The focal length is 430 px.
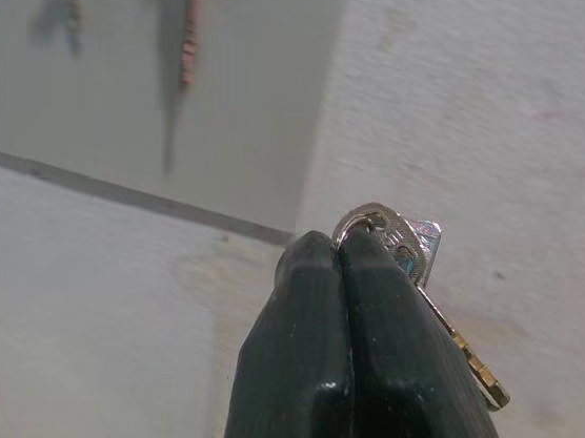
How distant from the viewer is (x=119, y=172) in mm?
218

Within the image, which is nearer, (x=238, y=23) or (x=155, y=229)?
(x=238, y=23)

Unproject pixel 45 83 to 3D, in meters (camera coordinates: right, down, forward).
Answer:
(-0.120, -0.066, 0.208)

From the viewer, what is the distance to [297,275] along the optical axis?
7.3 cm

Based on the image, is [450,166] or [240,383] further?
[450,166]

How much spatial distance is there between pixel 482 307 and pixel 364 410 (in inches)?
6.34

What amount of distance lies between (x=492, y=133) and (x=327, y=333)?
0.141m

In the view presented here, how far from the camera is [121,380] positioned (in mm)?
279

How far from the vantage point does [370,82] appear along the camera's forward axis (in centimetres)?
17.3

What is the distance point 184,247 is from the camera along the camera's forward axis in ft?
0.742

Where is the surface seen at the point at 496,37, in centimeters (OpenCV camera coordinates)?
(7.5, -6.7, 15.7)

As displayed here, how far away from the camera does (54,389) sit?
0.991 ft

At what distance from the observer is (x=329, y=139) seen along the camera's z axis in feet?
0.608

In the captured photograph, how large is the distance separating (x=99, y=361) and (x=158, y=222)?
12.1cm

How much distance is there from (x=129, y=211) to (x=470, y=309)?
0.179 metres

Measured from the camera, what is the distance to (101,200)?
8.98 inches
